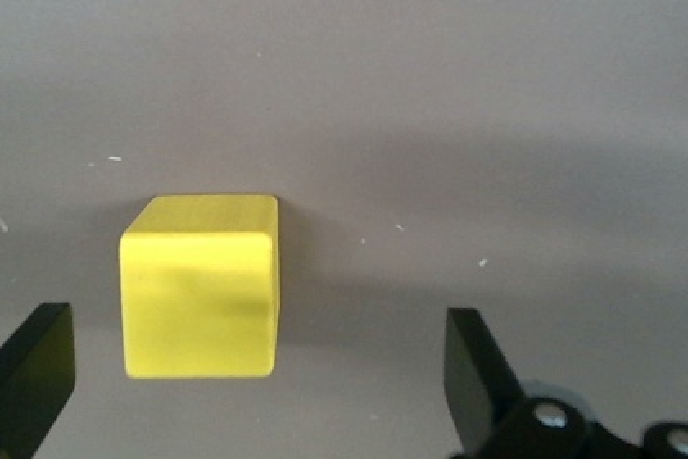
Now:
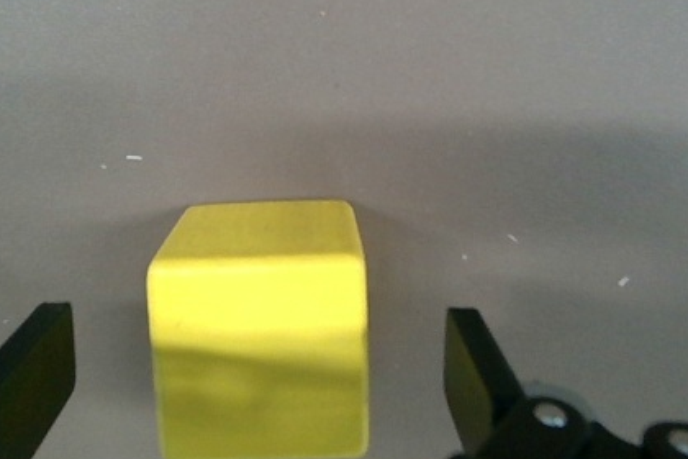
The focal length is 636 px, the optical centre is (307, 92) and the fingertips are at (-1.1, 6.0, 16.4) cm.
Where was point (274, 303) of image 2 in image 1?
[208, 266]
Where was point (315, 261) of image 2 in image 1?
[238, 236]
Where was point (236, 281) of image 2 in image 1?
[182, 249]
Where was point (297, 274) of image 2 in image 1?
[225, 246]
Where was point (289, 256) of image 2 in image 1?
[221, 232]
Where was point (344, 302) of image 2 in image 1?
[257, 267]
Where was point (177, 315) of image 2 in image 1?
[139, 272]
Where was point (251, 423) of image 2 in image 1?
[191, 351]
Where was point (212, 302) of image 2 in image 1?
[164, 264]
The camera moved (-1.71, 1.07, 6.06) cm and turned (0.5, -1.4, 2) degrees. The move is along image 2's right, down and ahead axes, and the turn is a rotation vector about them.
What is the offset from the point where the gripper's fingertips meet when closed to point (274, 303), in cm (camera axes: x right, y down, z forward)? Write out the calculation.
Match in image 1: (208, 266)
Lens distortion: small
Without the rotation = (208, 266) rotated by (-0.5, 1.4, -2) degrees = (230, 274)
Disparity in x = 230 - 274 = -44 px
Pixels from centre = 230 - 307 = -77 px
Depth = (focal length * move right - pixels from centre * move ahead) / disparity = (636 * (-1.71) - (-77) * 6.06) / (-44) = (-1087.56 - (-466.62)) / (-44) = -620.94 / (-44) = 14.1 cm
Right of the camera = (x - centre x) * depth / focal length = (274 - 307) * 14.1 / 636 = -0.7 cm
Down from the camera = (y - centre y) * depth / focal length = (303 - 92) * 14.1 / 636 = 4.7 cm
Offset = (right, down, depth) - fingertips = (-0.7, 4.7, 14.1) - (-1.1, 6.0, 16.4) = (0.4, -1.3, -2.3) cm
Between the fingers? maybe
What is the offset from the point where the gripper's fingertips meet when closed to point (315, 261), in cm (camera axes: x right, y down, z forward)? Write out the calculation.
Match in image 1: (238, 236)
Lens distortion: small
Without the rotation = (238, 236) rotated by (-0.5, 1.4, -2) degrees = (259, 244)
Disparity in x = 259 - 315 = -56 px
Pixels from centre = 259 - 307 = -48 px
Depth = (focal length * move right - pixels from centre * move ahead) / disparity = (636 * (-1.71) - (-48) * 6.06) / (-56) = (-1087.56 - (-290.88)) / (-56) = -796.68 / (-56) = 14.2 cm
Right of the camera = (x - centre x) * depth / focal length = (315 - 307) * 14.2 / 636 = 0.2 cm
Down from the camera = (y - centre y) * depth / focal length = (261 - 92) * 14.2 / 636 = 3.8 cm
Offset = (right, down, depth) - fingertips = (0.2, 3.8, 14.2) - (-1.1, 6.0, 16.4) = (1.3, -2.2, -2.2) cm
Between the fingers? no
